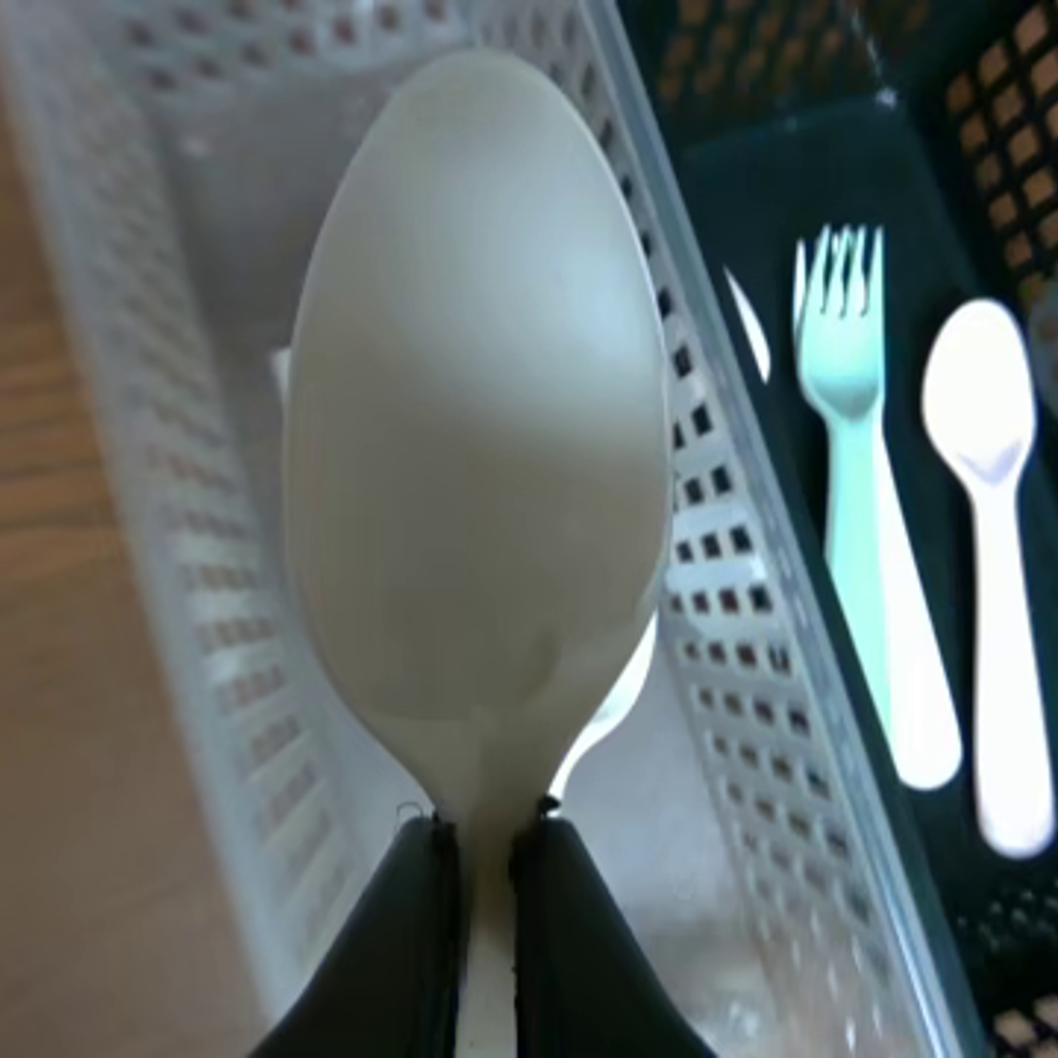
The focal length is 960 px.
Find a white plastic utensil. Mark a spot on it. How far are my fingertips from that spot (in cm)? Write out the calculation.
Where the fingertips would meet: at (464, 869), depth ≈ 9.5 cm
White plastic utensil: at (980, 398), depth ≈ 28.1 cm
Ahead = object depth - fingertip depth = 28.1 - 9.5 = 18.6 cm
Right of the fingertips ≈ 15.1 cm
Down from the fingertips ≈ -7.3 cm
Distance = √(ahead² + right² + down²) = √(18.6² + 15.1² + (-7.3)²) = 25.0 cm
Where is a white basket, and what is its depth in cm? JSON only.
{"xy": [195, 104], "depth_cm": 28.2}
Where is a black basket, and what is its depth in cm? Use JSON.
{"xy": [991, 127], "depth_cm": 26.6}
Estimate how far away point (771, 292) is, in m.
0.282
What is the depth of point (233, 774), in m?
0.188
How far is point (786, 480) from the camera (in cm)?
19.5
